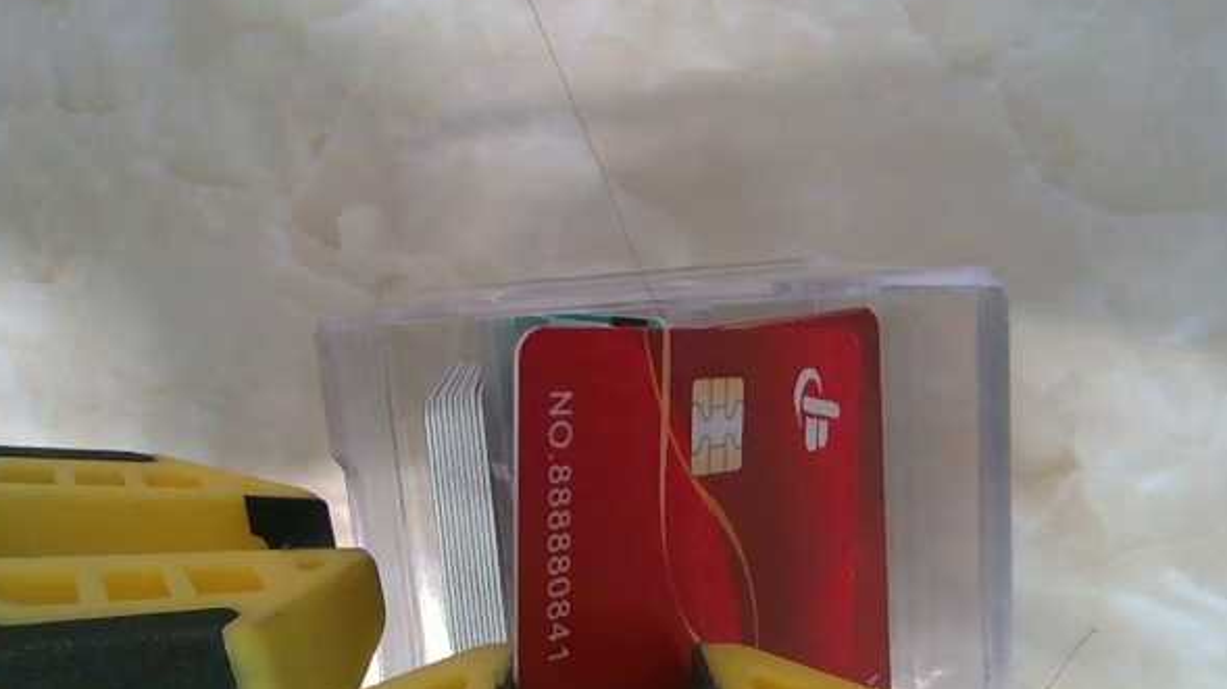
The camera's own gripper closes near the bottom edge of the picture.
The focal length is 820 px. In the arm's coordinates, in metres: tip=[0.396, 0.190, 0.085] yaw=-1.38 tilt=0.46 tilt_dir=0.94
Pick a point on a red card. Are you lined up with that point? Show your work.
Red card: at (721, 523)
Spot straight below the gripper: (614, 684)
Error right in the image ≈ 0.010 m
Error up in the image ≈ 0.017 m
Image right, in the arm's axes = (cos(yaw), sin(yaw)) = (cos(-1.38), sin(-1.38)) = (0.190, -0.982)
Image up, in the arm's axes = (-sin(yaw), cos(yaw)) = (0.982, 0.190)
Move = error right × image right + error up × image up = 0.010 × (0.190, -0.982) + 0.017 × (0.982, 0.190) = (0.019, -0.007) m
Goal = tip + move = (0.396, 0.190) + (0.019, -0.007) = (0.415, 0.183) m
Distance to move = √(0.019² + (-0.007)²) = 0.02025 m
Lined up (within 0.02 m)? 0.02025 ≥ 0.02, so no
